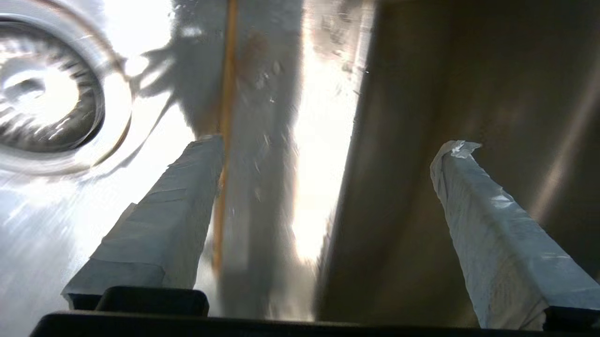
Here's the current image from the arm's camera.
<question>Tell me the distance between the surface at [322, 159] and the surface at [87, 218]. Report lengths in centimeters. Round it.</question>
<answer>21 cm.</answer>
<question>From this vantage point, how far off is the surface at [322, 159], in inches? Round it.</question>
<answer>11 in.</answer>
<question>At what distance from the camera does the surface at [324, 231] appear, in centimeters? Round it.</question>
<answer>32 cm.</answer>
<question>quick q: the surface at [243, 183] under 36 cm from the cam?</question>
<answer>Yes.</answer>
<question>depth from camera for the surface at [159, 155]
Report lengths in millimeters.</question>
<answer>247 mm.</answer>
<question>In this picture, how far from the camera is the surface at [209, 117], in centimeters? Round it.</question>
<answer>25 cm.</answer>
